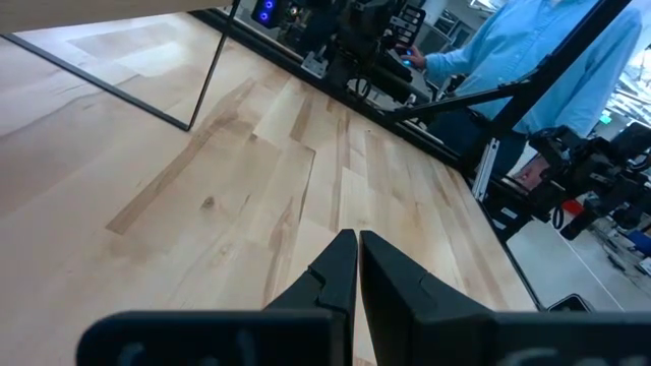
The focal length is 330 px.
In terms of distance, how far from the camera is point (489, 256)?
566 mm

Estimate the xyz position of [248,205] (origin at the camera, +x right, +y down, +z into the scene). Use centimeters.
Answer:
(-7.9, 1.9, 32.8)

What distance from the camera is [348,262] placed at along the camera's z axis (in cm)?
7.9

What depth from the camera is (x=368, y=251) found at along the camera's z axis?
0.09m

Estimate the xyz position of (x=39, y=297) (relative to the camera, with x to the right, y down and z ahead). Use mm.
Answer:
(-167, 64, 189)

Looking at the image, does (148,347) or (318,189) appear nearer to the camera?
(148,347)

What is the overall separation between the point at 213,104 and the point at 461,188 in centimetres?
59.3

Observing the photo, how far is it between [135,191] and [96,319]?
4.33 inches

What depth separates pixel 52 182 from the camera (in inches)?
9.44

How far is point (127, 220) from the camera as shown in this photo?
250 mm

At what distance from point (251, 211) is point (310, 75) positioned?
52.2cm

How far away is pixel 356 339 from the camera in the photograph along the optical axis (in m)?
0.28

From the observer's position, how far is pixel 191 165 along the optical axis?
0.33 meters

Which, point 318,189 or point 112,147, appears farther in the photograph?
point 318,189

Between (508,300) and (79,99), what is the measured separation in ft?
1.91

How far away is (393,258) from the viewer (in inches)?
3.23

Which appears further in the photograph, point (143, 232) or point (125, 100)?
point (125, 100)
